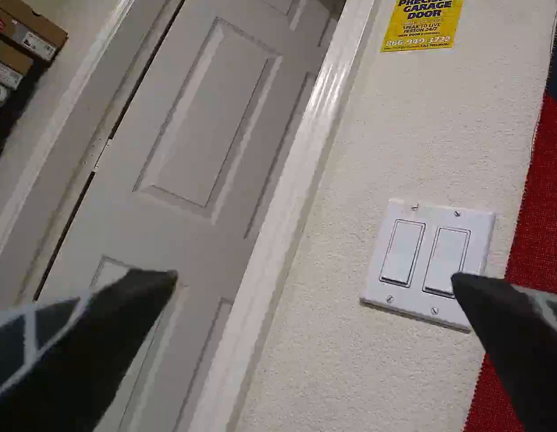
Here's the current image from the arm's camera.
Q1. Tell me which of the point at (178, 306) and the point at (414, 84) is more distant from the lens.
A1. The point at (178, 306).

Q2. Tell me which of the point at (278, 80) and the point at (506, 261) is more distant from the lens.
A2. The point at (278, 80).

Q3. Tell me which of the point at (344, 34) and the point at (324, 319) is more distant from the lens.
A3. The point at (344, 34).

Q4. What's the z-distance of the point at (372, 66) from the camera? Roughly is fine. Write numbers in words.
A4. Fifty-five centimetres.

Q5. Could you tell me how far apart the point at (344, 34) and the point at (414, 84) really are? Roughly is fine. Write numbers in words.
A5. Fifteen centimetres.

